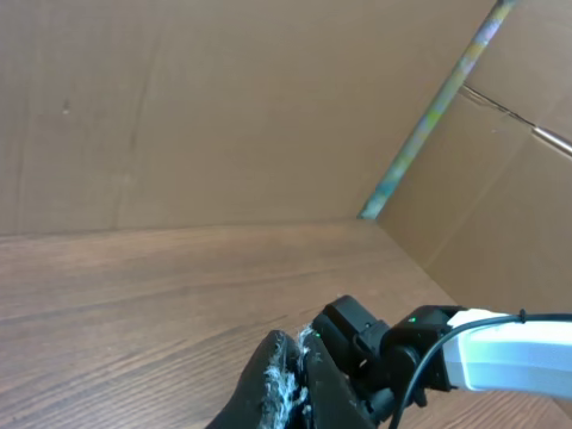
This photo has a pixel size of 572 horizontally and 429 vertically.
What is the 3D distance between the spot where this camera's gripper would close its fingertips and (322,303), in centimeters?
69.9

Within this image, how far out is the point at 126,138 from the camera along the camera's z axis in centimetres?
61.8

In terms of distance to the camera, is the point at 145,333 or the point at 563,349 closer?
the point at 563,349

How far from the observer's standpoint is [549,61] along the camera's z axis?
2.656 ft

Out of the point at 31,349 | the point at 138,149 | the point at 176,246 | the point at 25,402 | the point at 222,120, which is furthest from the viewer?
the point at 176,246

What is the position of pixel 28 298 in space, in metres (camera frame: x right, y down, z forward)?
(-0.356, 0.116, 0.543)

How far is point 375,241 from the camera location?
1.08m

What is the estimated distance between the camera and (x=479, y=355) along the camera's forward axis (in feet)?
1.07

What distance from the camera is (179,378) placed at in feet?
1.75

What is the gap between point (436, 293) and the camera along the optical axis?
3.216 ft

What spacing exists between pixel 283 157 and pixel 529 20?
634 millimetres

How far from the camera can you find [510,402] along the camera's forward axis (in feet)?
2.48

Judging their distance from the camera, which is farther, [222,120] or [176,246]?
[176,246]

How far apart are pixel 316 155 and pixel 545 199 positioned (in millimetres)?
513

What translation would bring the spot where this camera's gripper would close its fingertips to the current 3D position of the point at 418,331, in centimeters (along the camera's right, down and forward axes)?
(12.0, 7.5, 25.7)

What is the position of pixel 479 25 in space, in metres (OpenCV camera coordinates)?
(0.451, -0.439, 0.877)

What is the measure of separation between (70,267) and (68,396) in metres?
0.21

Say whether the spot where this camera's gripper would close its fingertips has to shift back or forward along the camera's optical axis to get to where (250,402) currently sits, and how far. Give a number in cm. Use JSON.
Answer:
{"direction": "back", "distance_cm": 3.4}

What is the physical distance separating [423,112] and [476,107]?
12.5 cm

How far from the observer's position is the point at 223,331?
62.6 cm

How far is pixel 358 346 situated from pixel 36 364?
1.278 feet

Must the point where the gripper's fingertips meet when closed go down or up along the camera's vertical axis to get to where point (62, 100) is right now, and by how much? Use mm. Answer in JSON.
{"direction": "up", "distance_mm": 189}

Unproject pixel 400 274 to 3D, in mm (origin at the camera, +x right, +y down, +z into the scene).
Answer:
(297, 155, 987)

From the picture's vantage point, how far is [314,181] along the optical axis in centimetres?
92.8

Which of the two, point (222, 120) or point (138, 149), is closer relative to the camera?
point (138, 149)

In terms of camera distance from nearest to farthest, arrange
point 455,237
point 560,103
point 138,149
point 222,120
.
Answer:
point 138,149
point 222,120
point 560,103
point 455,237

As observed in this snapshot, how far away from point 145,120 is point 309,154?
365mm
